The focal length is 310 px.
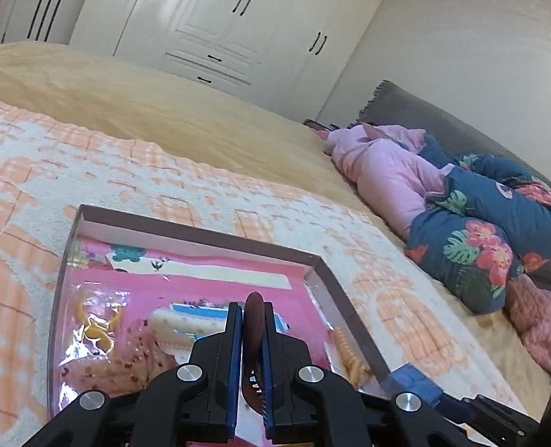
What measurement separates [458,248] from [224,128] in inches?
28.95

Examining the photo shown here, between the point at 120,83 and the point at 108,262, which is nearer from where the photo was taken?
the point at 108,262

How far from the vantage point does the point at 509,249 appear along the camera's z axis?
25.10 inches

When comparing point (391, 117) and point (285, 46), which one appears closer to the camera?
point (391, 117)

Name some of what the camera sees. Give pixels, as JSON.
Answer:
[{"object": "tan bed cover", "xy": [158, 83]}]

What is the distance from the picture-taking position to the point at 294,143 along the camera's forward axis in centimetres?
127.0

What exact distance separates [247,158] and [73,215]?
0.51 m

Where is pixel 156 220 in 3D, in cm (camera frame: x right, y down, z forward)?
(-11.9, -0.4, 29.6)

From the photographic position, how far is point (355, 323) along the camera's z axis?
34.1 centimetres

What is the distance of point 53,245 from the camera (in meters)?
0.24

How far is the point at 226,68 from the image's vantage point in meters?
2.38

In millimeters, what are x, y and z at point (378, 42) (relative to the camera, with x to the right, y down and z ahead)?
(976, -1672, 2431)

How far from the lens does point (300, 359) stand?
8.7 centimetres

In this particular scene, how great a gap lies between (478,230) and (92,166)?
33.37 inches

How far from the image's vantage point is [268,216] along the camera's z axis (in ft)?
1.65

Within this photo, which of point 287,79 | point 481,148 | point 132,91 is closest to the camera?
point 132,91

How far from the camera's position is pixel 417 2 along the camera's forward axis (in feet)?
6.80

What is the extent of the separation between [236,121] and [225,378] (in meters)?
1.09
